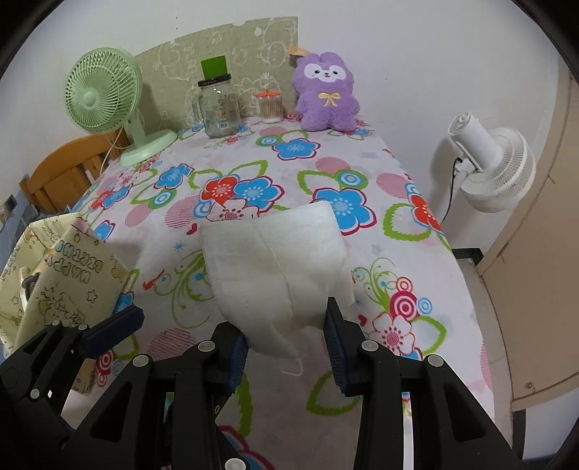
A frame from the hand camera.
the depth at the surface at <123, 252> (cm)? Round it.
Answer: I'd estimate 23 centimetres.
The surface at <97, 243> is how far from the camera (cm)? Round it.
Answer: Maybe 16 centimetres.
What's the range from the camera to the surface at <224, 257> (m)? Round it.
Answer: Depth: 0.10 metres.
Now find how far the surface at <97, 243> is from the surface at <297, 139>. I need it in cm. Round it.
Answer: They're about 37 centimetres apart.
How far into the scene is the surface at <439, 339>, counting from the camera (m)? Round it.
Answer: Its depth is about 0.15 metres.
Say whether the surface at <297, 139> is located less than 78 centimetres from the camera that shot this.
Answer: Yes.
